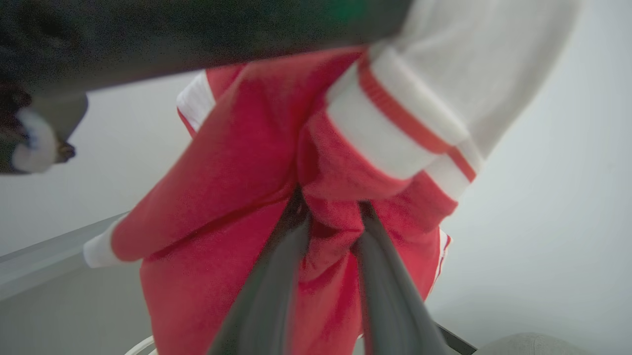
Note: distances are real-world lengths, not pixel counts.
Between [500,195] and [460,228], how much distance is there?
0.123 m

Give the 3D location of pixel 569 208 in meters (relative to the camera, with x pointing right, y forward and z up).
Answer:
(0.530, 0.498, -0.026)

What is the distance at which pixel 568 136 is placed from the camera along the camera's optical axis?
1.538 feet

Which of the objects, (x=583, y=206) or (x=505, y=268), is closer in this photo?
(x=583, y=206)

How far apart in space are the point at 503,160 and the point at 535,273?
28.4 cm

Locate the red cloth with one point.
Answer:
(328, 221)

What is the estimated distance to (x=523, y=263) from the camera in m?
0.577

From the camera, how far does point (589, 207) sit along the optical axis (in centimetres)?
47.8

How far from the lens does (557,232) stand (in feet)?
1.710

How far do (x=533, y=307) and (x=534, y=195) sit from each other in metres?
0.292

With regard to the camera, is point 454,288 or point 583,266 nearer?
point 583,266

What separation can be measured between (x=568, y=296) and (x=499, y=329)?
7.56 inches

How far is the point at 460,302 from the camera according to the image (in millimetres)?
691

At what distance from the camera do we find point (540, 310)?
1.904 ft

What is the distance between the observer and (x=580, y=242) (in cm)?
50.1

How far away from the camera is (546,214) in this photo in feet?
1.721

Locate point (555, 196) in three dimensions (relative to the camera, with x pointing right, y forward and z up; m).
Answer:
(0.508, 0.508, 0.000)
